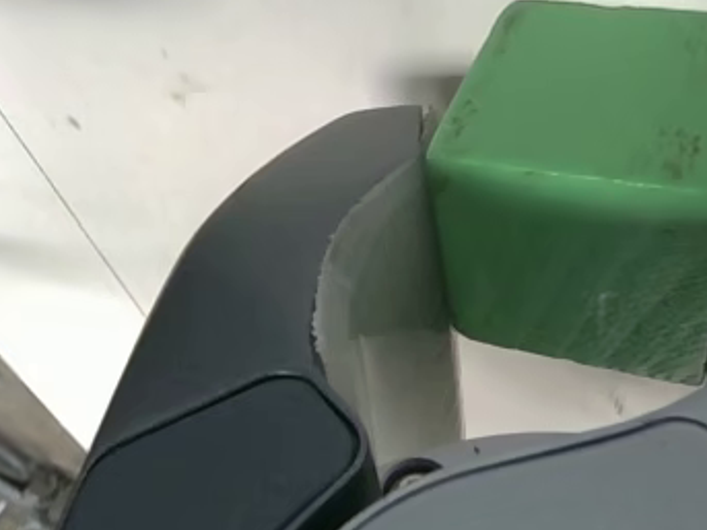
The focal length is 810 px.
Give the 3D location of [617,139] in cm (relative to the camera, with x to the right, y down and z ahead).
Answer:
(3.4, -1.6, 9.9)

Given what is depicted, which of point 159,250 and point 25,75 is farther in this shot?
point 159,250

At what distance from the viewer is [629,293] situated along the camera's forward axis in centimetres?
10.5

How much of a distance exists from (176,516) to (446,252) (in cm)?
5.7

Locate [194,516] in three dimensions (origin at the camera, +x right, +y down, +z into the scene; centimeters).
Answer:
(-1.2, 2.0, 6.7)

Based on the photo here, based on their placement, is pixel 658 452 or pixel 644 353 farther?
pixel 644 353

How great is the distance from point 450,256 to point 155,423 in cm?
5.2

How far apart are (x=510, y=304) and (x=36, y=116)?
0.152m

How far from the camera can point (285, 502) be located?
0.066 metres

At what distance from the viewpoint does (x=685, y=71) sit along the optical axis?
10.5 cm

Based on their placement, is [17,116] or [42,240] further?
[42,240]

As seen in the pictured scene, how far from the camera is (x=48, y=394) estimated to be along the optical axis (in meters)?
0.370

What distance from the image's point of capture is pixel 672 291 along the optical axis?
4.03 inches

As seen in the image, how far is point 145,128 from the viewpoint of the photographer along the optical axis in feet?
0.659

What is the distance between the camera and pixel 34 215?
257 millimetres

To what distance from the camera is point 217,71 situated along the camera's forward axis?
0.573ft

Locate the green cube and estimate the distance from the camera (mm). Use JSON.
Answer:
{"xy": [604, 170], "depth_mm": 96}
